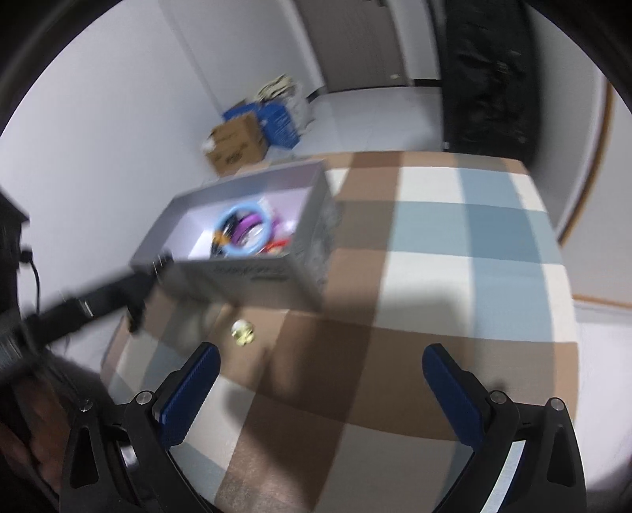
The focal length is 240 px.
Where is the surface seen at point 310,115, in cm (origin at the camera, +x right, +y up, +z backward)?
(-8.5, 108.4, -140.0)

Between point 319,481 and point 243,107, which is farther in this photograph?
point 243,107

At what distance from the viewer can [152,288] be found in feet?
0.349

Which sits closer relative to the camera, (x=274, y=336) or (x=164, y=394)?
(x=164, y=394)

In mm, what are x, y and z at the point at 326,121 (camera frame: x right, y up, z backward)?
(22, 1061, -1455)

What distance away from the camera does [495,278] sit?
5.49 inches

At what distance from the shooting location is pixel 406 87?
1668 mm

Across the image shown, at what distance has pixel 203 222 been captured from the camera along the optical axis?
0.259 m

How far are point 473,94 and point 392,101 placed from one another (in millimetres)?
1623

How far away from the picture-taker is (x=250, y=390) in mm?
146

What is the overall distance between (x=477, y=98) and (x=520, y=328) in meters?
0.373

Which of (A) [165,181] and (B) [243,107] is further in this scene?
(B) [243,107]

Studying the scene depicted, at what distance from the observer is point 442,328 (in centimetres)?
13.5

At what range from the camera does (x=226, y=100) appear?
1.070 metres

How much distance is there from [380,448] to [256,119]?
51.83 inches

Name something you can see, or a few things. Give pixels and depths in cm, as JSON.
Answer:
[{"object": "small charm", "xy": [243, 332], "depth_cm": 17.1}]

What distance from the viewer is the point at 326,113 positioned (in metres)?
1.572

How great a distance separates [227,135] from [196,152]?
0.725ft
